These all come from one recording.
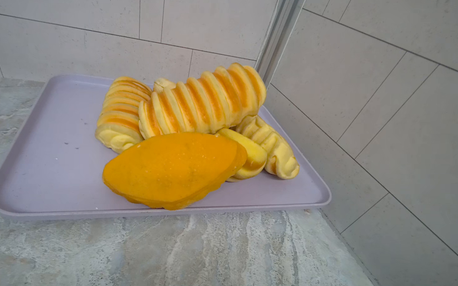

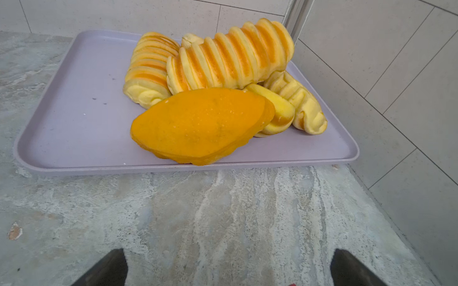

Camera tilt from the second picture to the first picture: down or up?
up
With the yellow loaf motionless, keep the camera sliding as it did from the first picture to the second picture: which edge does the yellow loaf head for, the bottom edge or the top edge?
the top edge
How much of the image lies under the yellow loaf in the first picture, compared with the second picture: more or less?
less
